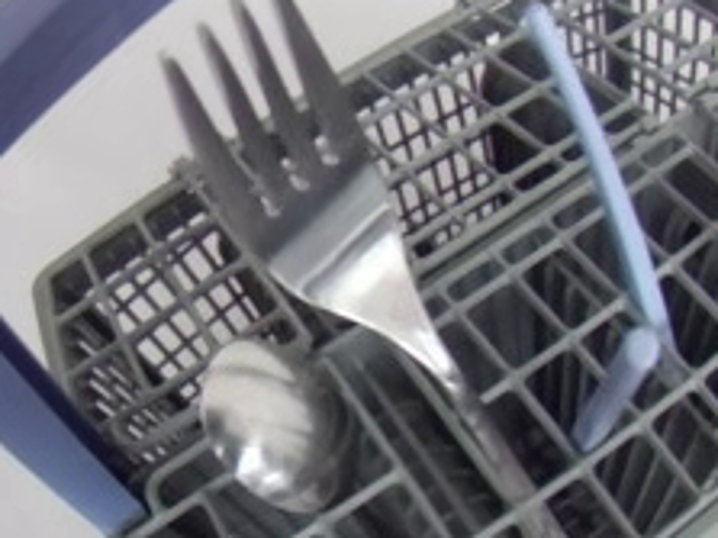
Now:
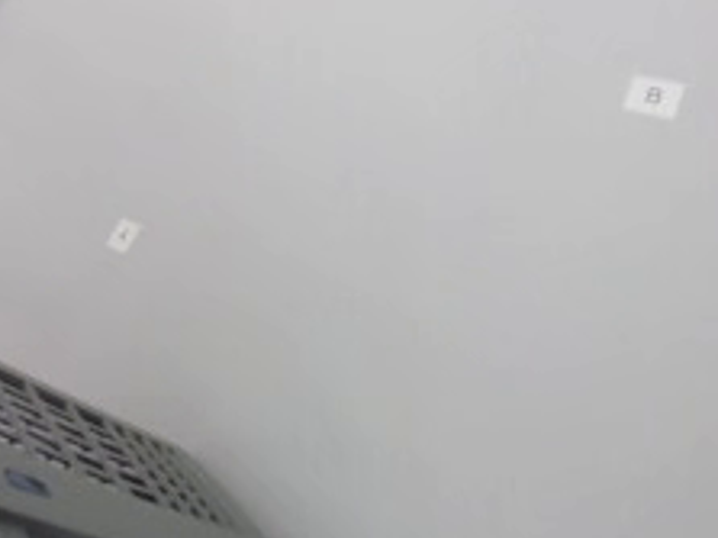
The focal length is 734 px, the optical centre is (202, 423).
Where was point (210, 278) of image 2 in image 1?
hidden
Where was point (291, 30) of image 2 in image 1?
out of view
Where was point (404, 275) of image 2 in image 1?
out of view
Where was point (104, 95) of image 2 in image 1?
out of view
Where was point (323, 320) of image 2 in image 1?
hidden
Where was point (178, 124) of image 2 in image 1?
out of view
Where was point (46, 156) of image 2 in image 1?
out of view
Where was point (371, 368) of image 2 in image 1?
out of view
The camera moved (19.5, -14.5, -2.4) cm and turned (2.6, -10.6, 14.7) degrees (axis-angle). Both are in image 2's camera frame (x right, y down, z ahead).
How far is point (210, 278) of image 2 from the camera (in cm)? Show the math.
Same point in image 1: hidden, so can't triangulate
Depth ≈ 28.4 cm
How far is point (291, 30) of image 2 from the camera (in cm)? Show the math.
Same point in image 1: out of view, so can't triangulate
Depth ≈ 30.7 cm
